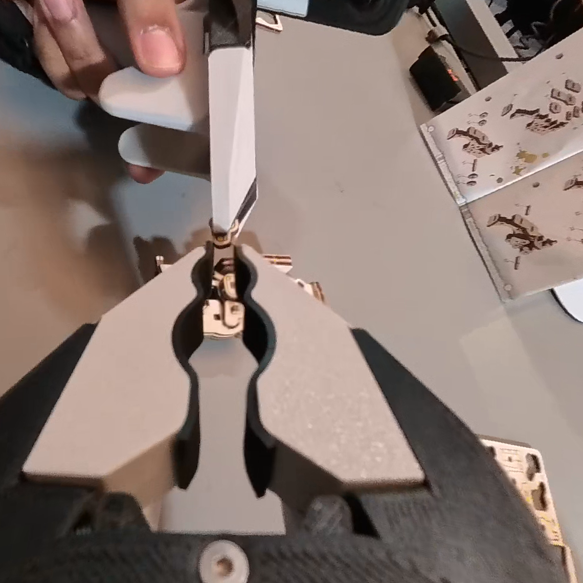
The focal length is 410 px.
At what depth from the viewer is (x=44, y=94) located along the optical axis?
0.647ft

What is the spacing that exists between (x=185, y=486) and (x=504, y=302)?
0.341 metres

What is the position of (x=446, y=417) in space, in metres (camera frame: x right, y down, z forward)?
(0.027, 0.022, 0.080)

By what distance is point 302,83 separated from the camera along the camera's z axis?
33.2cm

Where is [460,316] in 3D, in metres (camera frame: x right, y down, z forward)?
(0.117, 0.017, 0.322)

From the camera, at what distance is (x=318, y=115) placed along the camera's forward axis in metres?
0.326

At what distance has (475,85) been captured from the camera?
52.0 cm

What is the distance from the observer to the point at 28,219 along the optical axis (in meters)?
0.171

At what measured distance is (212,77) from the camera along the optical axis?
14.0cm

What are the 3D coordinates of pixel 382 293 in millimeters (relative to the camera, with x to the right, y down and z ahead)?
(57, 0, 286)

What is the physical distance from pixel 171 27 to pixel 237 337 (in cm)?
13.2

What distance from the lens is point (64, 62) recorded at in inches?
6.69

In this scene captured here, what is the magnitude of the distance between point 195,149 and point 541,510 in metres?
0.298

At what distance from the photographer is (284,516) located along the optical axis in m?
0.184

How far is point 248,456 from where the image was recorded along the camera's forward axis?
7.9 cm
